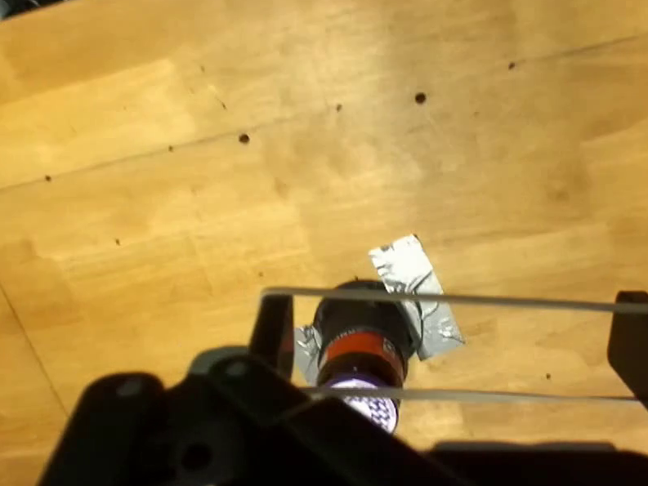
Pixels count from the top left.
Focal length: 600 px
Is the surface at column 611, row 482 at a shallower depth than the cup near column 363, row 345?
Yes

Does the surface at column 330, row 305 appear closer to the camera than the surface at column 536, row 121 in this picture?
No

If I'm looking through this camera, how far away is the surface at column 250, row 311? Roughly is fine.
608 mm

Where along the depth axis is the surface at column 210, row 399, counting from the camera? Roughly is fine.
112 mm

How far is it from the surface at column 250, row 311 over to the surface at column 330, row 305? Roughly is fine.
86 mm

